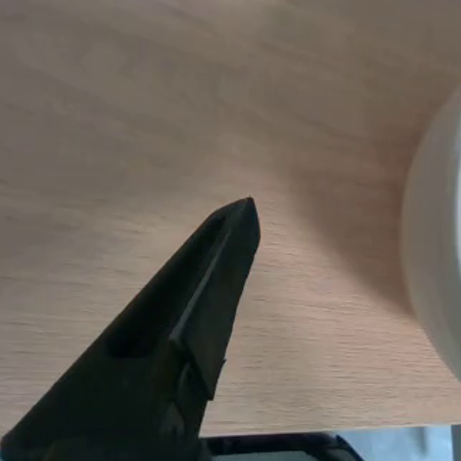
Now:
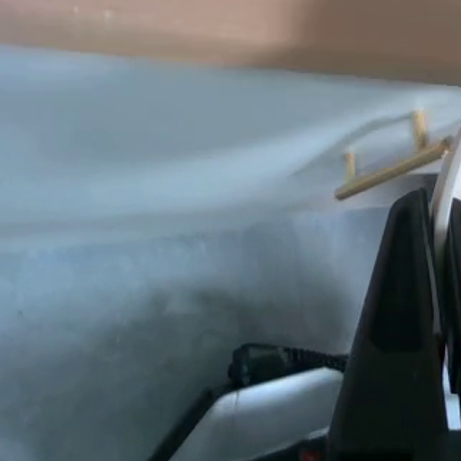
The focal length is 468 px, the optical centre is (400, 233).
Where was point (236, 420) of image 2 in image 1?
out of view
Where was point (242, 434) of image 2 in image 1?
out of view
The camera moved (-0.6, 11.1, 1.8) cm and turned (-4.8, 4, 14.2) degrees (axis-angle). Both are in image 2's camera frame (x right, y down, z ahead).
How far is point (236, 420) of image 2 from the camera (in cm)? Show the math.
Match in image 1: out of view, so can't triangulate
Depth ~ 62.5 cm
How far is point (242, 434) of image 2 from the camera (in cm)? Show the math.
Match in image 1: out of view, so can't triangulate
Depth ~ 62.4 cm
